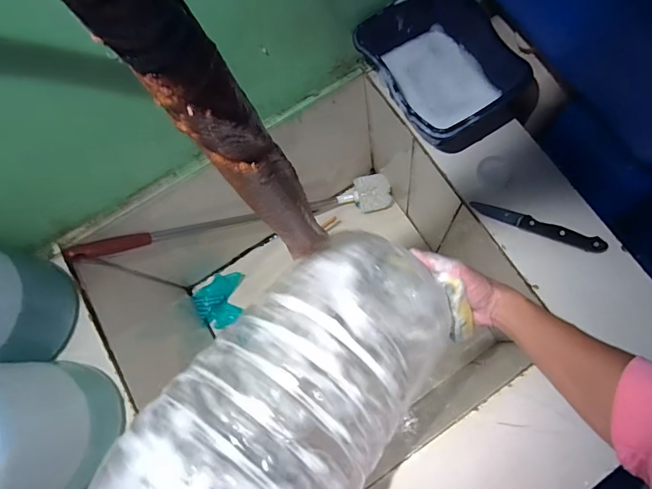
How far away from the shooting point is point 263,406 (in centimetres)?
33.7

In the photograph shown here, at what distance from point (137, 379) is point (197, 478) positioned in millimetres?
472

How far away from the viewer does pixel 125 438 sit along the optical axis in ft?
1.16

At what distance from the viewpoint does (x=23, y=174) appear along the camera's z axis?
0.54 metres

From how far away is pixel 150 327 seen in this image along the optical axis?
0.80 m

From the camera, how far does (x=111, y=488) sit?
0.32 m

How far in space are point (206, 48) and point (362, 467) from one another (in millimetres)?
336

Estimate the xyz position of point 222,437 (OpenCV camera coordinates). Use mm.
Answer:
(-73, 140, 323)

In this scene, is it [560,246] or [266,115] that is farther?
[266,115]

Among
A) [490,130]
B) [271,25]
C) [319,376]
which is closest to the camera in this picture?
[319,376]

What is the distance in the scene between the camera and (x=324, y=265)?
41.9 centimetres

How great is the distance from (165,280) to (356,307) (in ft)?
1.98

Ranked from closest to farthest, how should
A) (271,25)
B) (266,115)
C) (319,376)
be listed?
1. (319,376)
2. (271,25)
3. (266,115)

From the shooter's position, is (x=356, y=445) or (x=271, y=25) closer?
(x=356, y=445)

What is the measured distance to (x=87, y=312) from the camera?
0.60m

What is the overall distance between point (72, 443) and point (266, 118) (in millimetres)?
445

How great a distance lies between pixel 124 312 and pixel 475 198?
0.58 metres

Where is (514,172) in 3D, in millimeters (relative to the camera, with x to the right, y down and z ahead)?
(260, -98, 546)

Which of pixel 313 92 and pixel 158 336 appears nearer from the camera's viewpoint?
pixel 313 92

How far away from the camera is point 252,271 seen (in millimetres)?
984

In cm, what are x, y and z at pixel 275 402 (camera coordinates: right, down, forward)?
(-3.7, 12.3, 33.8)

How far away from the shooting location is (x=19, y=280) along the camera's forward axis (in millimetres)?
506

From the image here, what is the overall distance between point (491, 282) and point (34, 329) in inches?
20.29
